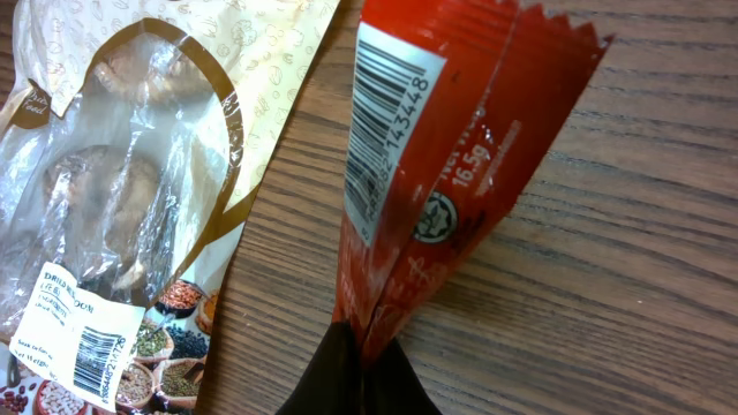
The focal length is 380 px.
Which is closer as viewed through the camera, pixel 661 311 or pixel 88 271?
pixel 661 311

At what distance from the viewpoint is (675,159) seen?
0.361ft

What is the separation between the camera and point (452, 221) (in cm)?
6.0

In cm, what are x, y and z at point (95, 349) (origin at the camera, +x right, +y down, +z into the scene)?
(-9.3, 5.0, 12.8)

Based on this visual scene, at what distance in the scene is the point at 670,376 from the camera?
11.0 centimetres

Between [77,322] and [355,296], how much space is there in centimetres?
11.5

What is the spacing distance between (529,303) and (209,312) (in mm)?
113

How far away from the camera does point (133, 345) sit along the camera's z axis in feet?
0.42

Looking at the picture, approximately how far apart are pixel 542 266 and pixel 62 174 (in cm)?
17.4

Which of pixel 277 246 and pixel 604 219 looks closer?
pixel 604 219

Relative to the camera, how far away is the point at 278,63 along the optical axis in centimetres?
13.0

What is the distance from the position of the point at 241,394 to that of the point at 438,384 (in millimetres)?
77

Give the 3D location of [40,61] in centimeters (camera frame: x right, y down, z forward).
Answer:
(-12.8, -5.7, 14.6)

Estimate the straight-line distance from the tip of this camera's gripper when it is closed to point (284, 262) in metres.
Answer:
0.06

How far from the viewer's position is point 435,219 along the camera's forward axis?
61mm

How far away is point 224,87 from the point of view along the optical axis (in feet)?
0.42

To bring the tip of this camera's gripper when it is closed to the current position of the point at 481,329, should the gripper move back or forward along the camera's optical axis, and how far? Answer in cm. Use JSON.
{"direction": "forward", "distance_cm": 2.9}

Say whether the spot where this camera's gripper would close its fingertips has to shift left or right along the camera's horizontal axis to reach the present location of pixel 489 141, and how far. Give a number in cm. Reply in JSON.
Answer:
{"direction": "right", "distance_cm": 1.8}

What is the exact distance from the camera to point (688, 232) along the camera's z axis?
10.9 centimetres

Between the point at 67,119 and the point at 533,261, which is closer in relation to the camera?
the point at 533,261

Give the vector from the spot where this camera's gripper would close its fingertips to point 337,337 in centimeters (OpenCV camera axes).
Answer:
(-0.6, -0.6, -1.2)

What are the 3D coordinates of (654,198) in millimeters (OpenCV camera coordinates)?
(87, -2, 111)

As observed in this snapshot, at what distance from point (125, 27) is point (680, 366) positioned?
0.681 ft

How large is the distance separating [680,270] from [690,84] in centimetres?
5.5

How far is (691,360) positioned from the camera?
4.27 inches
